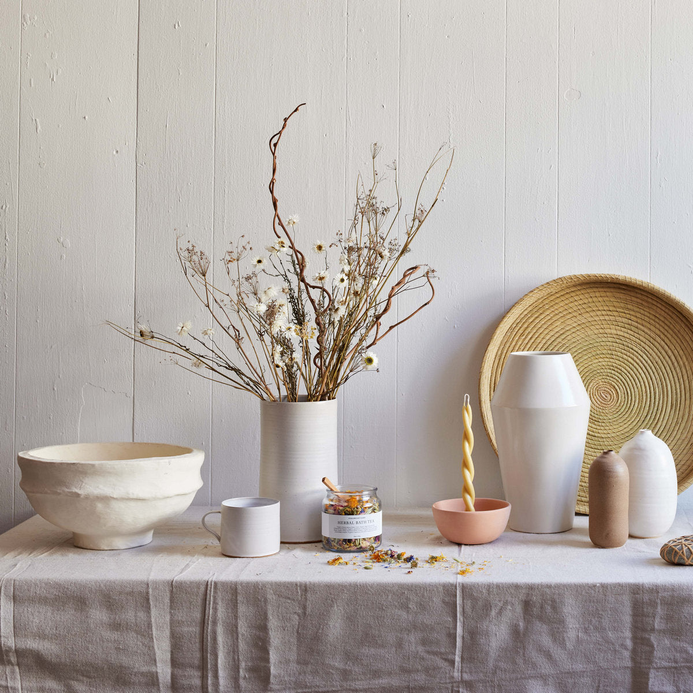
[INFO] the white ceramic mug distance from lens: 1.56 m
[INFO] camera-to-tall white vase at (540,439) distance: 1.67 m
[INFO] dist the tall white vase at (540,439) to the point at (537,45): 0.72 m
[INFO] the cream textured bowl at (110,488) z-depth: 1.55 m
